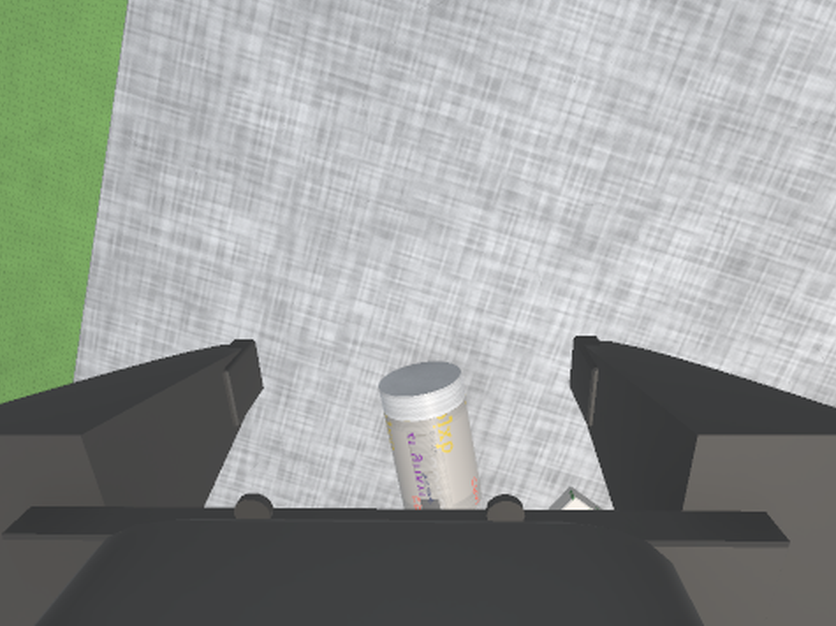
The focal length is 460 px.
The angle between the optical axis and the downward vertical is 15 degrees.
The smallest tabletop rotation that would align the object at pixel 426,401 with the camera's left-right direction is 80 degrees.
